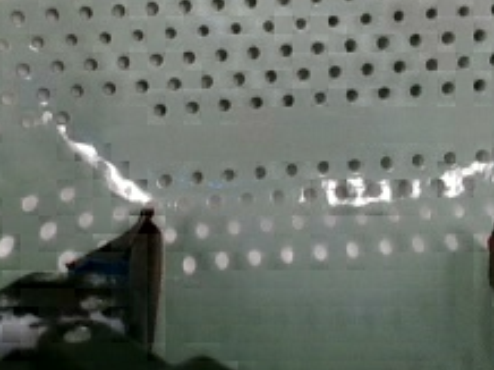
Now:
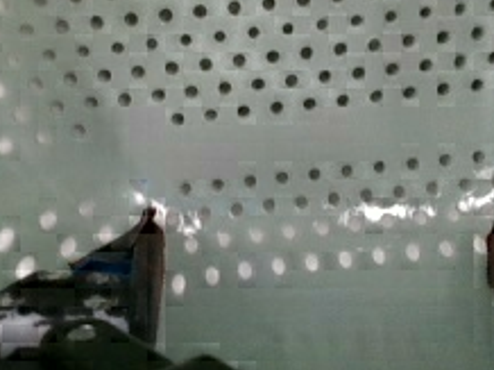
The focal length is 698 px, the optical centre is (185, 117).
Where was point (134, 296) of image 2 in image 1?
on the gripper
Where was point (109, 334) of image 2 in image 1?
on the gripper
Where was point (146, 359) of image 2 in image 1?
on the gripper
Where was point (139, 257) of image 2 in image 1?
on the gripper
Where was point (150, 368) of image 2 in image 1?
on the gripper
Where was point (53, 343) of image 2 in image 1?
on the gripper
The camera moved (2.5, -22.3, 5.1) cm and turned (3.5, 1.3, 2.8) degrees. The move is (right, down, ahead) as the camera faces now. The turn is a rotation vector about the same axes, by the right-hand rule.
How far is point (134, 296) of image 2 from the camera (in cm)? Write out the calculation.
In image 1: it moves with the camera, so can't triangulate
Estimated depth: about 11.8 cm
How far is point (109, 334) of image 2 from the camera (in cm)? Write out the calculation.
In image 1: it moves with the camera, so can't triangulate
Estimated depth: about 10.3 cm
